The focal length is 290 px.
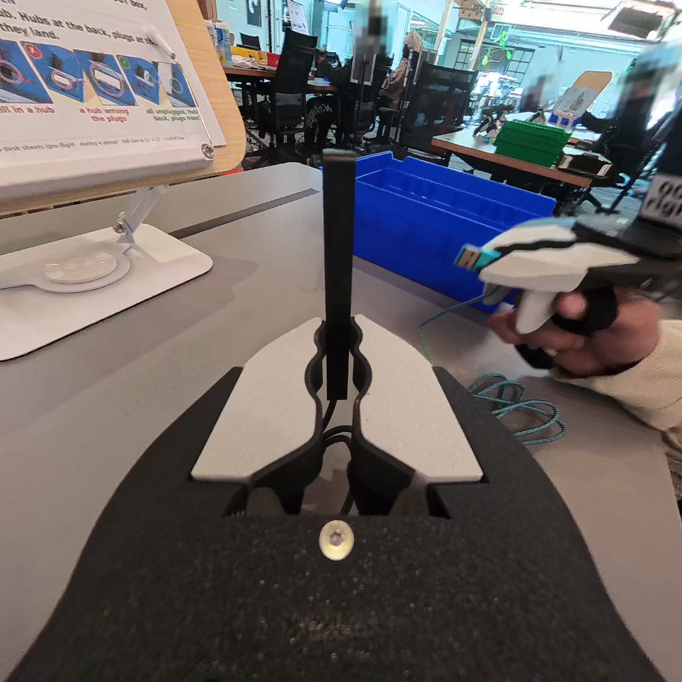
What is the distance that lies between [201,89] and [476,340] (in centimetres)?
37.5

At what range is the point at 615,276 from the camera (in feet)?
0.539

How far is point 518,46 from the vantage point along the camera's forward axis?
446.1 centimetres

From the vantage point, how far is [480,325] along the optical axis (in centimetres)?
34.7

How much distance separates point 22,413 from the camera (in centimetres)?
20.1

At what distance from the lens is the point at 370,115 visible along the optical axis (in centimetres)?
329.9

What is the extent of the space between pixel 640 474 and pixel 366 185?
15.11 inches

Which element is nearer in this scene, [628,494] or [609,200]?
[628,494]

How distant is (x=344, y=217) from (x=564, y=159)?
175.6cm

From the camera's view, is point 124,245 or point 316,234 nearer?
point 124,245

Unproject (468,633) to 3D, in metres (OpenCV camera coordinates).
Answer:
(0.018, 0.040, 0.040)

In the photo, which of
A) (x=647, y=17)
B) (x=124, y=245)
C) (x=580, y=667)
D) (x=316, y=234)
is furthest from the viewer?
(x=647, y=17)

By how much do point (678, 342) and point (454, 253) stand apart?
20.5cm

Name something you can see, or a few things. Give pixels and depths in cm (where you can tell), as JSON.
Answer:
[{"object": "blue plastic bin", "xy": [443, 217], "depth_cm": 32.2}, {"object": "teal-and-black braided cable", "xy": [516, 406]}, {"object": "grey table", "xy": [111, 387], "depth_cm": 22.5}, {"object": "slim black plastic USB hub", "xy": [338, 258], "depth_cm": 10.4}]

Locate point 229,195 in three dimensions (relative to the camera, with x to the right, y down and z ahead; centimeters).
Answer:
(-20.7, -27.0, 53.0)

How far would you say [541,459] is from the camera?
230 mm

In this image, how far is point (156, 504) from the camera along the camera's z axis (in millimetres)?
58

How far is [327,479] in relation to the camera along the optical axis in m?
0.198
